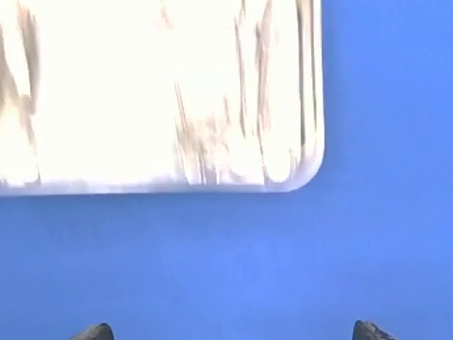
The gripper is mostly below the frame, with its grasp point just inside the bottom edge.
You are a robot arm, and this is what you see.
- The tray near (121, 71) — how far ahead of the fingertips along the approach axis? Tell me briefly.
- Something like 26cm.
- Determine whether the gripper is lined up with the tray near (121, 71) to a tolerance of 5cm. Return a boolean.
- false
